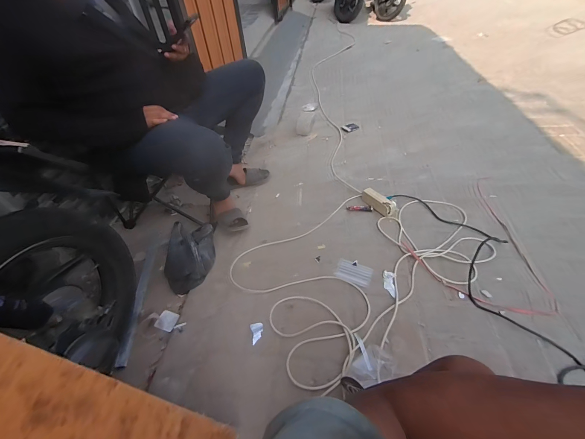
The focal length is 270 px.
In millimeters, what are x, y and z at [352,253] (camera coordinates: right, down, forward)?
(233, 129, 1045)

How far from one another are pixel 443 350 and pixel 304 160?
109.9 cm

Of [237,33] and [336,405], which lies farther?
[237,33]

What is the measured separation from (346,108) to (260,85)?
1.017m

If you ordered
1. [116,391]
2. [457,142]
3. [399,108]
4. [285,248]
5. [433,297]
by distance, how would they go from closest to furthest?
1. [116,391]
2. [433,297]
3. [285,248]
4. [457,142]
5. [399,108]

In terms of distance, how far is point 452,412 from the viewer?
26.6cm

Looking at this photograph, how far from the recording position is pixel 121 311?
2.642 feet

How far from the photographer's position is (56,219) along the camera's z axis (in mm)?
629

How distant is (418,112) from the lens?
1883mm

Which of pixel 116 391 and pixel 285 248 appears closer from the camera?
pixel 116 391

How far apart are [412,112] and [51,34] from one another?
1.923m

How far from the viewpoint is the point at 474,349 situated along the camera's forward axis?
77.5 centimetres

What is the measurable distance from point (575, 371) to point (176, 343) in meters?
1.121

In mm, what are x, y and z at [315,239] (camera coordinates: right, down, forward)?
(95, 83, 1118)

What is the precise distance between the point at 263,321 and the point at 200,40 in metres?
1.690

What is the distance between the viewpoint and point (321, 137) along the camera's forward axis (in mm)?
1697

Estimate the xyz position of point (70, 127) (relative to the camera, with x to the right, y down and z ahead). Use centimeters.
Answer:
(-70.4, -29.3, 85.6)

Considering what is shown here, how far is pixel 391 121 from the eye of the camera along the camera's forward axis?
180.2cm

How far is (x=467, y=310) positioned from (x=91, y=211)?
1450 mm

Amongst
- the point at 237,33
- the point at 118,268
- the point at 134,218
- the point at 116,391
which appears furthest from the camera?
the point at 237,33

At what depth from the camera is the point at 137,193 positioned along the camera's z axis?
1.048 m

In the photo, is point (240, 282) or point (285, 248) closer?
point (240, 282)

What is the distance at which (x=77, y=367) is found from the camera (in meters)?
0.360
